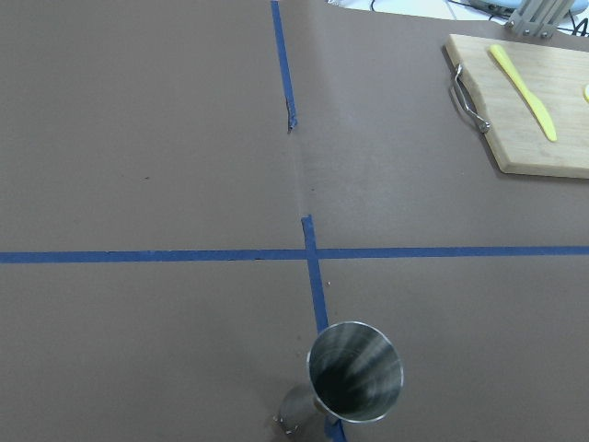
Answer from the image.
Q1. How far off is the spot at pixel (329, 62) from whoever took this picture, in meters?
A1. 0.537 m

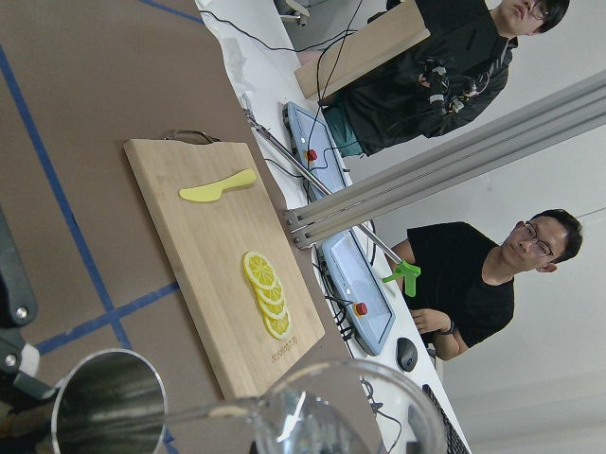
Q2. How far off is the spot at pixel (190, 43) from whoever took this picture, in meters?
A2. 0.702 m

